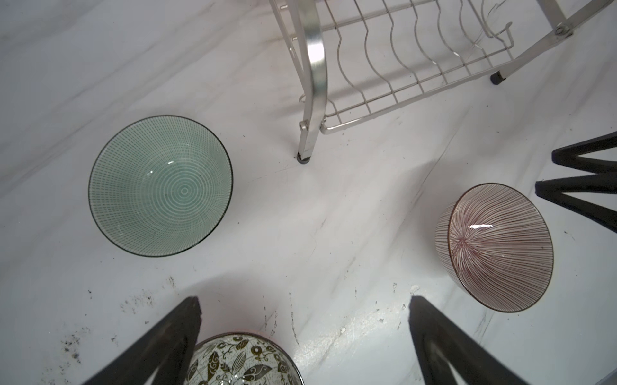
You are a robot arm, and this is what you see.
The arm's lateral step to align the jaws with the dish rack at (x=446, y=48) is 21.1 centimeters right.
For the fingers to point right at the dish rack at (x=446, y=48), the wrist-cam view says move up.
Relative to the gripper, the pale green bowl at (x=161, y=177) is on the left.
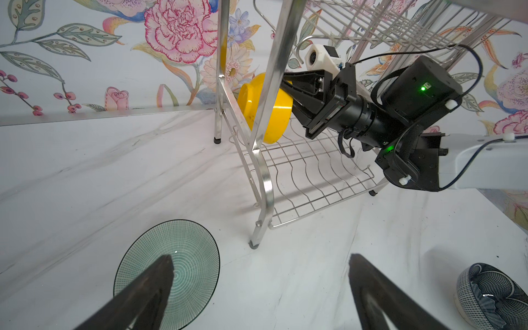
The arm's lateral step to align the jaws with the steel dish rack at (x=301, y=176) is 9.6 centimeters right.
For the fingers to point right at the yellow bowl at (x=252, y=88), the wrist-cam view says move up.
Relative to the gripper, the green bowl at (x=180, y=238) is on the left.
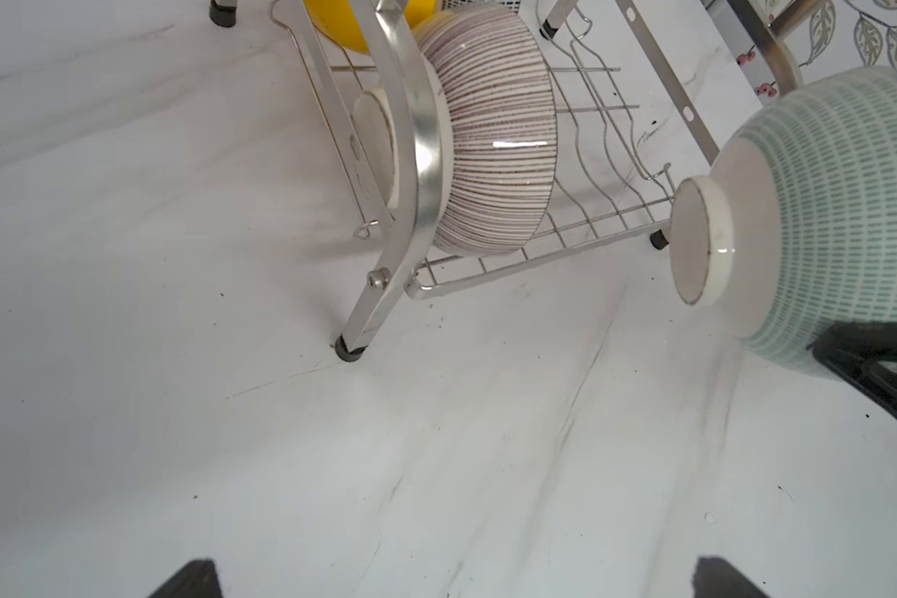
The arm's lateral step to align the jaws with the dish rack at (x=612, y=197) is 14.7 centimeters right.
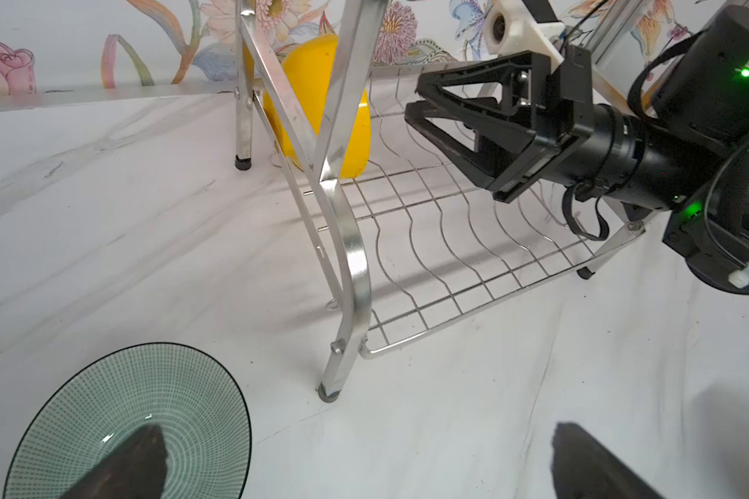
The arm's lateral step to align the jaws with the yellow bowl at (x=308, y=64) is 3.4 centimeters left.
